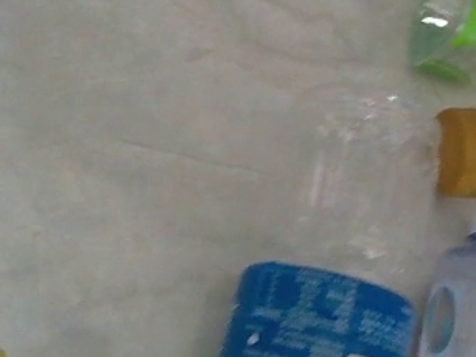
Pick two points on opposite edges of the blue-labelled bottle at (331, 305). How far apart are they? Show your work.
Physical size ≈ 6.0 cm
Opposite edges: (238, 291), (413, 319)
Apparent size = √((413 − 238)² + (319 − 291)²) = 177 px
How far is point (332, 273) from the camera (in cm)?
19.6
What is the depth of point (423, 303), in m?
0.271
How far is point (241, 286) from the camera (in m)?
0.210
